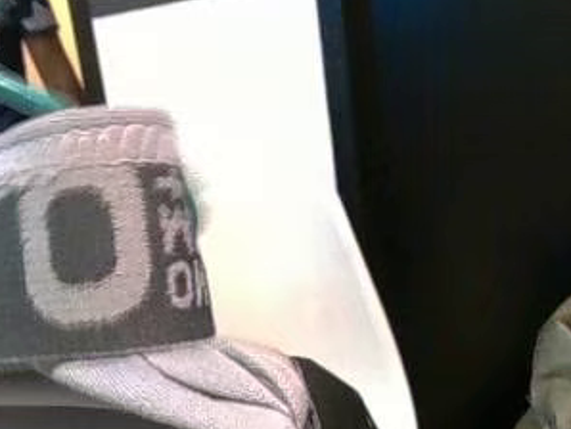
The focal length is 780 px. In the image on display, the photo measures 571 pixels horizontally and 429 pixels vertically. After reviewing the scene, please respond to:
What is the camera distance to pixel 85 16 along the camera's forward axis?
116.0 centimetres

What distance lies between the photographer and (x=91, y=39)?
1162mm

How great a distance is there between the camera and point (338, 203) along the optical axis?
105.7 cm

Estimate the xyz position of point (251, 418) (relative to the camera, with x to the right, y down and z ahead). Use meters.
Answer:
(-0.004, 0.022, 0.081)

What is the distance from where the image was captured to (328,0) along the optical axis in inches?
41.65

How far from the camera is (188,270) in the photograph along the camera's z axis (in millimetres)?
94

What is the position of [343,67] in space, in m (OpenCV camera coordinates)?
(0.075, -0.196, 1.070)

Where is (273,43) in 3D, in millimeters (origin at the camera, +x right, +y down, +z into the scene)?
(-21, -235, 1088)

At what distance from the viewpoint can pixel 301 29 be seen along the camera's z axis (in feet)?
3.53

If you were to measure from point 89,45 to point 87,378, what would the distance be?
45.17 inches

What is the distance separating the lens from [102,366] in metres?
0.08

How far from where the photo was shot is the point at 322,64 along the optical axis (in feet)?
3.53

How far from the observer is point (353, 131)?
3.559ft
